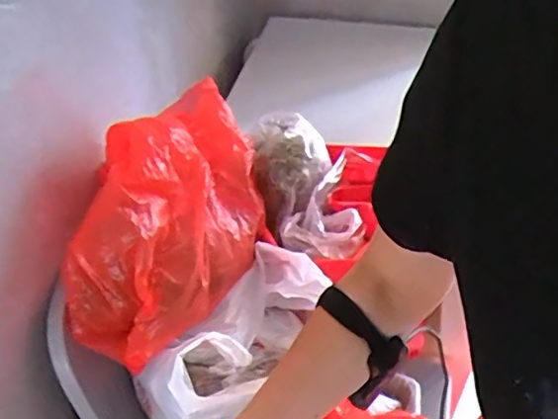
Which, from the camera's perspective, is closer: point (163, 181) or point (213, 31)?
point (163, 181)

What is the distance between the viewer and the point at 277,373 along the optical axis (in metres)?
0.457

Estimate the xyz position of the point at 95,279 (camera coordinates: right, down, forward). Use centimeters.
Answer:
(-18.7, 7.1, 56.6)

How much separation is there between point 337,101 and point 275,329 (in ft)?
2.151

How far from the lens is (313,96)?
3.812ft

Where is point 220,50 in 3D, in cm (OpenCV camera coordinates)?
(-11.5, -30.9, 108.2)

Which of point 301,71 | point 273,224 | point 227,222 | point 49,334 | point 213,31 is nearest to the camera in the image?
point 49,334

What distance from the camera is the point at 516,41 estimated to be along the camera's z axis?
297 mm

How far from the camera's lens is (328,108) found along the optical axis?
1183mm

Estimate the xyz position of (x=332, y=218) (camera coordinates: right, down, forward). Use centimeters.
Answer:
(6.8, 1.2, 70.4)

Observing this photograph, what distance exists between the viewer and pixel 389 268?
1.480 feet

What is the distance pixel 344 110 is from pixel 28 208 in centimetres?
69.6

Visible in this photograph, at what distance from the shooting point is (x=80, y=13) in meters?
0.537

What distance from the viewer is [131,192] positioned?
541 mm

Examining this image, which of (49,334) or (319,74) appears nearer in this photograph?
(49,334)

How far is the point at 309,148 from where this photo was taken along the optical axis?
2.252 feet

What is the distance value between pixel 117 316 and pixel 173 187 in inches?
5.87

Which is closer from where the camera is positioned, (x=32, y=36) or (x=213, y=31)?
(x=32, y=36)

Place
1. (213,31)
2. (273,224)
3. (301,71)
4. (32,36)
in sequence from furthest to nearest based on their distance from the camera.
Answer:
(301,71), (213,31), (273,224), (32,36)

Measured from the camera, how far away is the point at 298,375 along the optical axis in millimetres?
454

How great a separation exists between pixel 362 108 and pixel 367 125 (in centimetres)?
4.1

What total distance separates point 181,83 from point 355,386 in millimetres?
648

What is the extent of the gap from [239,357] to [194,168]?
0.687ft
